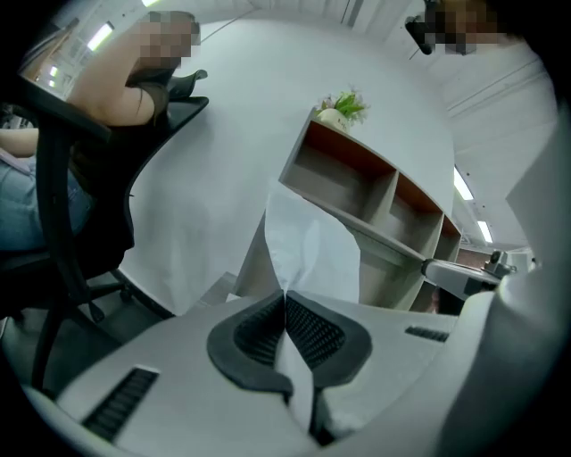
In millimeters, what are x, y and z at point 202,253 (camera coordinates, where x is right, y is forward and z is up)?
(-313, 457, -105)

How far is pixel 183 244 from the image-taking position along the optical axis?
1.475 feet

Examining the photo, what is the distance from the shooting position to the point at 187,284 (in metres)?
0.457

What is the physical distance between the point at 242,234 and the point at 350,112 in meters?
0.541

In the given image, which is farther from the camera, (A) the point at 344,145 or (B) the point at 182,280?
(B) the point at 182,280

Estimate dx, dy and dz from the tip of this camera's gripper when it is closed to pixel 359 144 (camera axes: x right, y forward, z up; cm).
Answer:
(20.3, 21.5, 29.0)

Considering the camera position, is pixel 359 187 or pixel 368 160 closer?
pixel 368 160

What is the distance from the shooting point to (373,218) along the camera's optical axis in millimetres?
385

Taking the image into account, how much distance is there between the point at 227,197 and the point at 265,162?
0.187 m

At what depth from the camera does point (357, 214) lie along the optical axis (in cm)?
46.6

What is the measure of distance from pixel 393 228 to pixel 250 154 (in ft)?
2.120

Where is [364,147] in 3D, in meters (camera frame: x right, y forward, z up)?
(0.229, 0.327, 0.229)

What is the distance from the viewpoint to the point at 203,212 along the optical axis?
45.3 cm

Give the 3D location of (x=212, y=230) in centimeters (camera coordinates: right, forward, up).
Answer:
(-26.7, 45.7, -1.7)

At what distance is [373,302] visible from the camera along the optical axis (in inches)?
19.64

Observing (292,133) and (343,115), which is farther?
(292,133)

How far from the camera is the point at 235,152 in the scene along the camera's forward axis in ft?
1.491

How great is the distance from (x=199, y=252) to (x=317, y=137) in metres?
0.579

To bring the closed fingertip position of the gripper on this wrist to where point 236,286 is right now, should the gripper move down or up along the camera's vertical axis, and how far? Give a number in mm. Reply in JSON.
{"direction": "down", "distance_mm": 104}

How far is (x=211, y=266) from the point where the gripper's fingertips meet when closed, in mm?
468

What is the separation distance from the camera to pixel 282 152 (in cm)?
46.0

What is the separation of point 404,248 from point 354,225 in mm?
188

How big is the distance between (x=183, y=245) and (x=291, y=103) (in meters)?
0.735

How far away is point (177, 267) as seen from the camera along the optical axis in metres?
0.449

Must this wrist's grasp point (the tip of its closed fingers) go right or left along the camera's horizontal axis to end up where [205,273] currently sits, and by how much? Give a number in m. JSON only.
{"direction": "left", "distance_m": 0.318}
